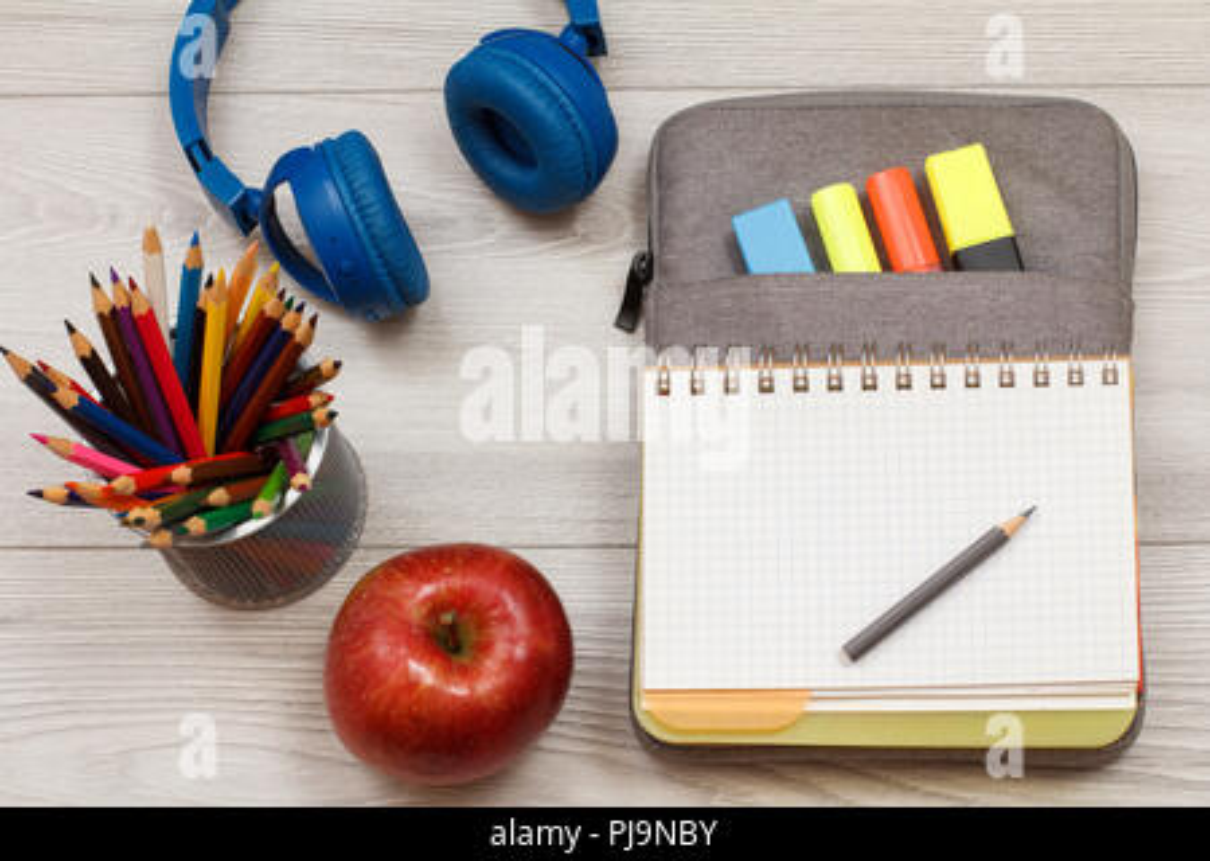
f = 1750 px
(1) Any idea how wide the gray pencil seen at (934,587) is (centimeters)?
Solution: Maybe 0.7 cm.
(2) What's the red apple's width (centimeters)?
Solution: Something like 8.7 cm.
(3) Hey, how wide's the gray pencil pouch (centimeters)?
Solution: Best guess: 20.0 cm.
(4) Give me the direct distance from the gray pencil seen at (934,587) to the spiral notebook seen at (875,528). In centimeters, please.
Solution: 3.2 cm
